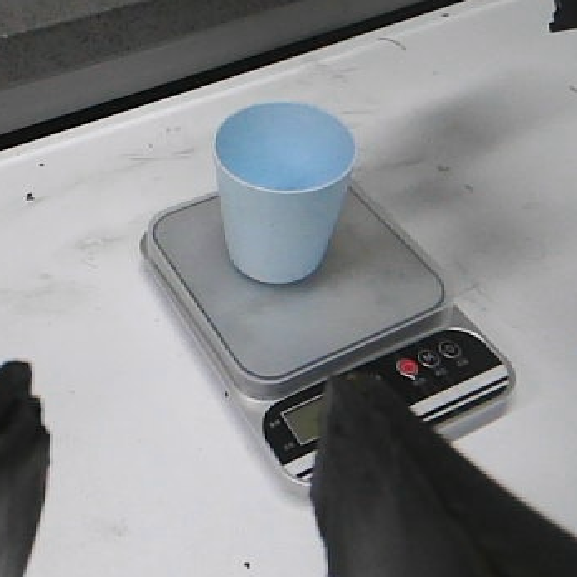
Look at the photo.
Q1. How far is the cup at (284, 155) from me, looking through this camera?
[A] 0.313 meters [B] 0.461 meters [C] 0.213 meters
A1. [B]

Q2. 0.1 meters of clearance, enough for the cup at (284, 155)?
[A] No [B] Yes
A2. [B]

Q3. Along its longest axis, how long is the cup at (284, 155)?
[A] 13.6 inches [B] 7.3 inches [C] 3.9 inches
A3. [C]

